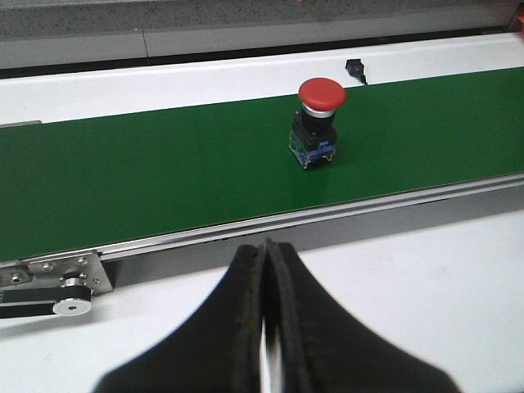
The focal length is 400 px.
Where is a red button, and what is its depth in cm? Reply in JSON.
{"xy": [322, 94], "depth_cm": 31.1}
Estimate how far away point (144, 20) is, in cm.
51.5
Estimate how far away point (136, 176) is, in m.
0.354
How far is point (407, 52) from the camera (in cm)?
62.5
